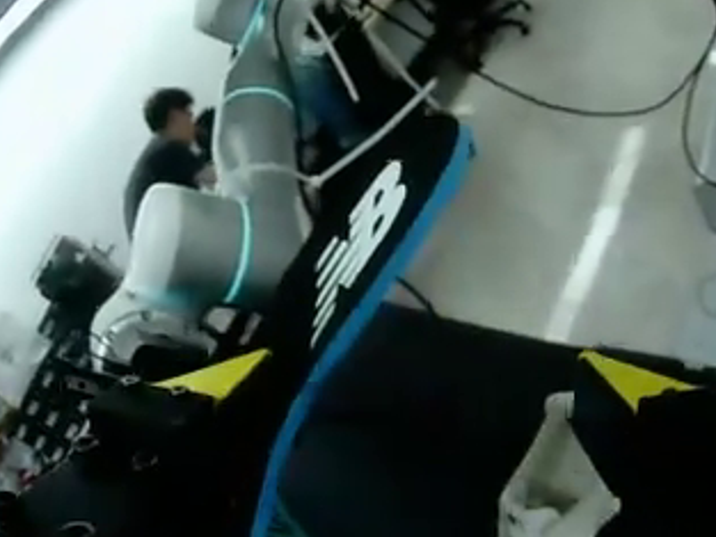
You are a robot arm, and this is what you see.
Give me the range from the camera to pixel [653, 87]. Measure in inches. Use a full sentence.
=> The range from the camera to pixel [653, 87] is 64.2 in.
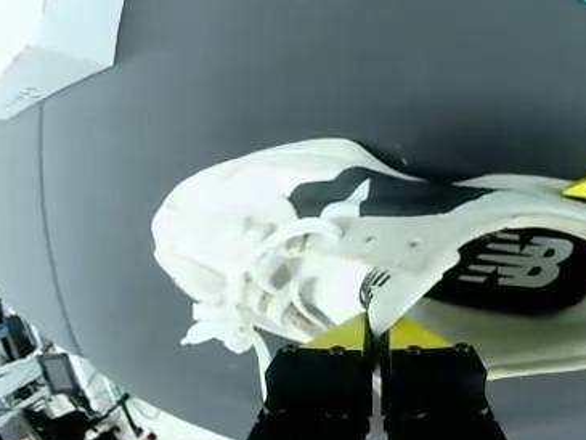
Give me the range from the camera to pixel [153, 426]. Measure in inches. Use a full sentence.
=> The range from the camera to pixel [153, 426] is 68.5 in.
